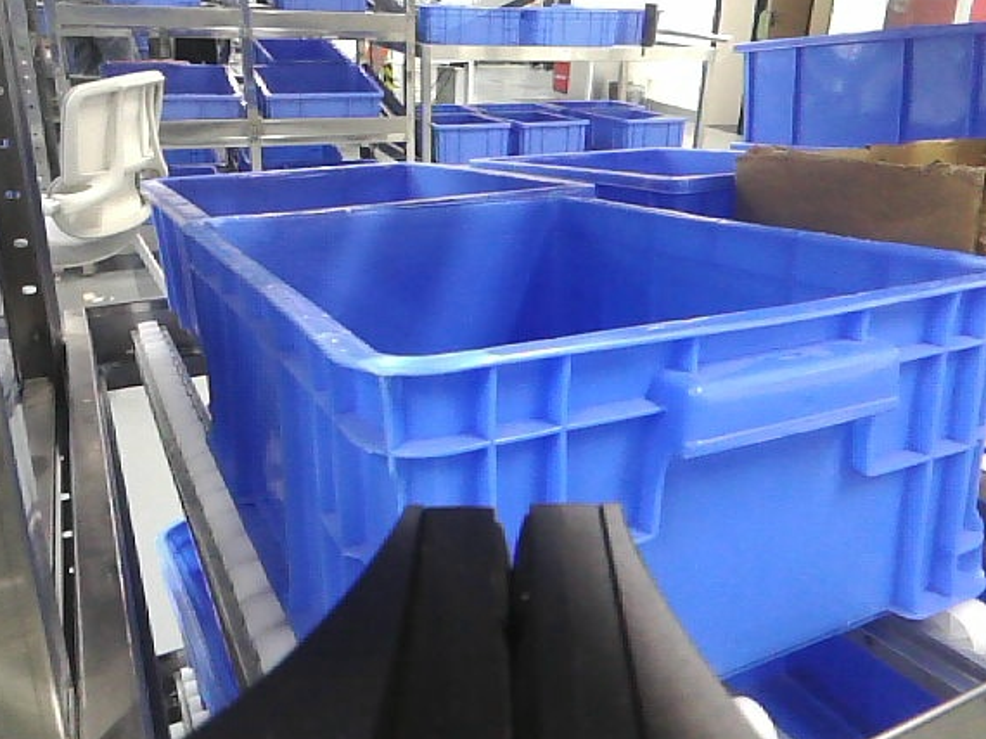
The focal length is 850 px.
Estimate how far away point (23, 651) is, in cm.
28.3
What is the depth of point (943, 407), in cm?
38.2
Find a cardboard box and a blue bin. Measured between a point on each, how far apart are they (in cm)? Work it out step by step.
Cardboard box: pixel (974, 196), depth ≈ 58.0 cm
Blue bin: pixel (779, 407), depth ≈ 31.6 cm
Gap in the image plane ≈ 24.7 cm
Depth gap = 58.0 − 31.6 = 26.4 cm
Straight-line distance = √(gap in the image plane² + depth gap²) = √(24.7² + 26.4²) = 36.2 cm
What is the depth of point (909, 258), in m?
0.443
